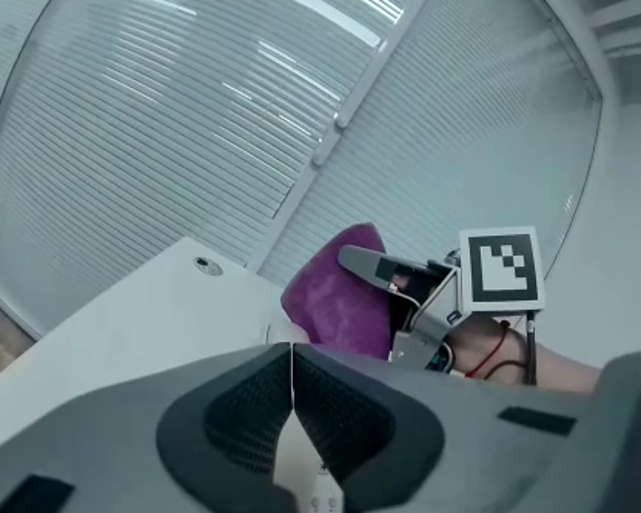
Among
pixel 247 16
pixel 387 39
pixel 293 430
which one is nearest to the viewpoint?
pixel 293 430

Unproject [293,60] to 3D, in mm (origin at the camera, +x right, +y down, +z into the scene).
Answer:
(-55, -469, 444)

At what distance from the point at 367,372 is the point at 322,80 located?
0.61 metres

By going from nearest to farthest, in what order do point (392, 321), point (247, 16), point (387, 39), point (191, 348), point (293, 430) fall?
point (293, 430), point (392, 321), point (191, 348), point (247, 16), point (387, 39)

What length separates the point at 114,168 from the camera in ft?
1.45

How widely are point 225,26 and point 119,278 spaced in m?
0.74

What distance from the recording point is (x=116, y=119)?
1.314 feet

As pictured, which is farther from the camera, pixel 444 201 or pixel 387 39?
pixel 444 201

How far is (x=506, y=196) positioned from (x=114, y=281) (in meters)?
1.26

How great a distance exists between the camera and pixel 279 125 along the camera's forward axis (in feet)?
1.61

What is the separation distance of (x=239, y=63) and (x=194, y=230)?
0.43m

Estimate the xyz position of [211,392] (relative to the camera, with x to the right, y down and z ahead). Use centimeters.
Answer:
(-3.3, 4.4, 6.4)

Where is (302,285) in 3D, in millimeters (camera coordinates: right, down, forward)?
(-21, 35, 274)

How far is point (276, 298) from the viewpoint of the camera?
1.796ft

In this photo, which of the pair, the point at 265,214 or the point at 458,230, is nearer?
the point at 265,214

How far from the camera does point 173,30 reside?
13.90 inches

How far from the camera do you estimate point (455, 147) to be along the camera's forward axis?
1.942 ft

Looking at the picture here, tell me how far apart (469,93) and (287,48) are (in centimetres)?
54.5

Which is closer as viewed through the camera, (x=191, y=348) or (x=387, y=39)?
(x=191, y=348)

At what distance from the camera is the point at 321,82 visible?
1.553 ft

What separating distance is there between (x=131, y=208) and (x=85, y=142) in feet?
0.80

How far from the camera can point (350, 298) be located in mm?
250

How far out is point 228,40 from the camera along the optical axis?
0.40 meters
